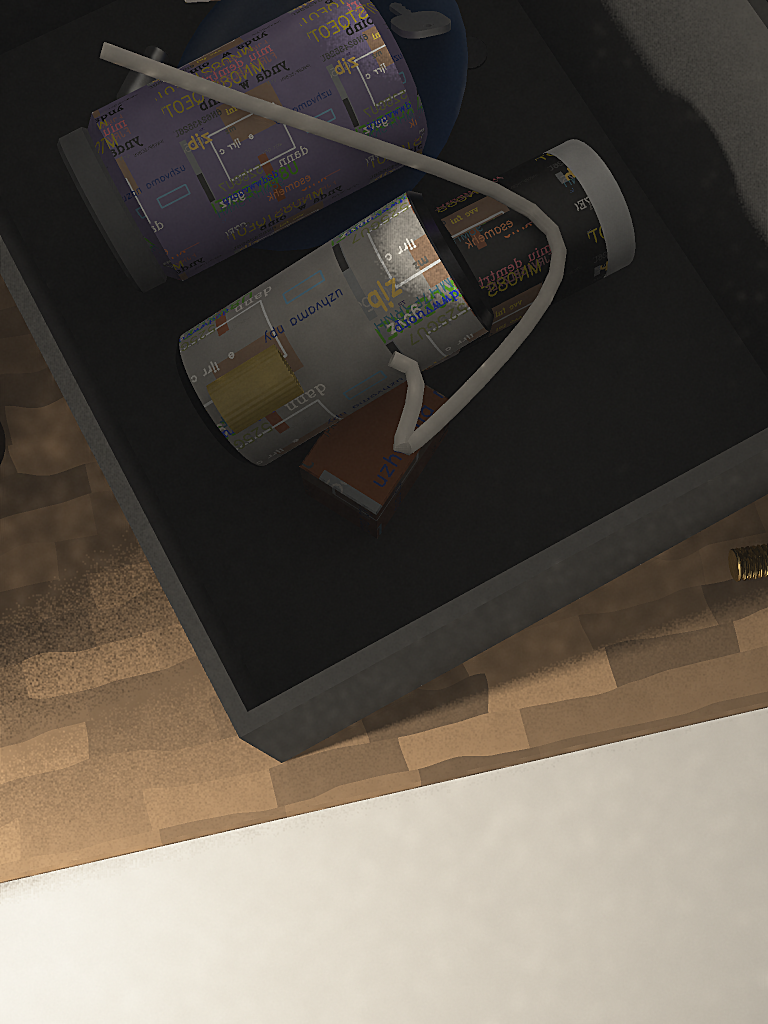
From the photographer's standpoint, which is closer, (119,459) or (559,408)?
(119,459)

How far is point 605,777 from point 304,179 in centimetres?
85.8

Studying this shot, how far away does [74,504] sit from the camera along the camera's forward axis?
60.4 cm

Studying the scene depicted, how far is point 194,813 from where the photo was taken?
569mm

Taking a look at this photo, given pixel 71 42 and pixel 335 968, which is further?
pixel 335 968

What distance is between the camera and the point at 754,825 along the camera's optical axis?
124.3cm

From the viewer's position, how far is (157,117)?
52.8cm

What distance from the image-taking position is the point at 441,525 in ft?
1.963

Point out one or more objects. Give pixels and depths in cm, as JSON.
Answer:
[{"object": "can", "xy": [340, 325], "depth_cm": 49.8}, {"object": "box", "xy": [368, 461], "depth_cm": 55.5}]

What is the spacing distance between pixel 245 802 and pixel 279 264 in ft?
0.862

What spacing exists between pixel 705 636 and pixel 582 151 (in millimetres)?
231

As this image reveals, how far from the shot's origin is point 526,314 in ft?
1.732

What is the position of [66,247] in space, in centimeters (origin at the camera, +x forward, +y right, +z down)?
(63.4, -16.0, -13.3)

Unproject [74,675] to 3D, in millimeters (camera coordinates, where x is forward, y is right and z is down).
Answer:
(585, -144, 76)

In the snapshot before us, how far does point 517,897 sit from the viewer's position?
122.7 centimetres

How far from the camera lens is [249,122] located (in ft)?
1.727

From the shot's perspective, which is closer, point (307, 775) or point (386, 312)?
point (386, 312)

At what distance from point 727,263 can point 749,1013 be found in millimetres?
870
